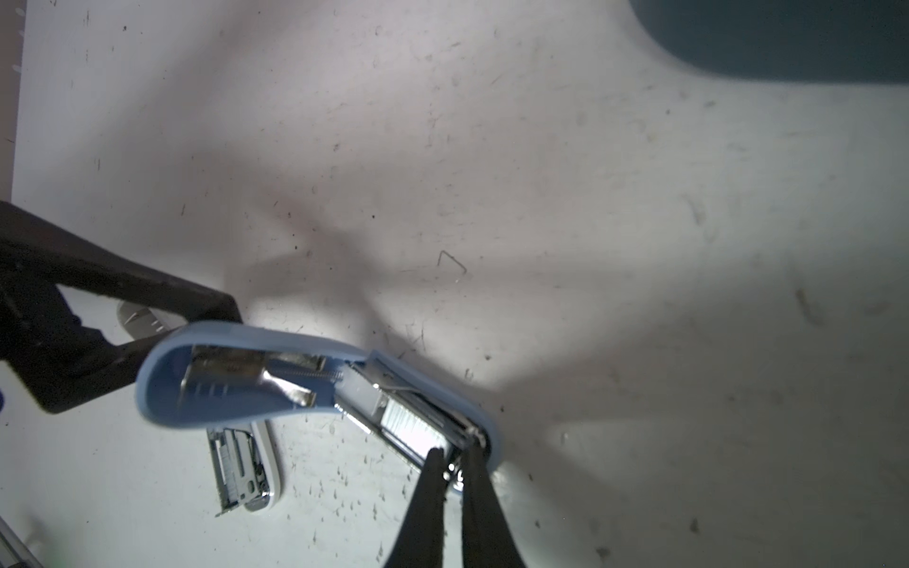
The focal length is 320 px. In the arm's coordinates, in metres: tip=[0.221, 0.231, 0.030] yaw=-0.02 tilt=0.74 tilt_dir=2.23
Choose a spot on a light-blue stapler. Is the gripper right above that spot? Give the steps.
Light-blue stapler: pixel (315, 373)
Going straight down, the gripper lands at: (467, 446)
Error right in the image ≈ -0.046 m
Error up in the image ≈ 0.022 m
Image right, in the arm's axes = (cos(yaw), sin(yaw)) = (cos(-0.02), sin(-0.02)) = (1.000, -0.020)
Image up, in the arm's axes = (-sin(yaw), cos(yaw)) = (0.020, 1.000)
Move = error right × image right + error up × image up = -0.046 × (1.000, -0.020) + 0.022 × (0.020, 1.000) = (-0.046, 0.023) m
New position = tip + move = (0.221, 0.231) + (-0.046, 0.023) = (0.175, 0.254) m
Length of the move = √((-0.046)² + 0.023²) = 0.051 m
Lined up (within 0.02 m)? 0.051 ≥ 0.02, so no
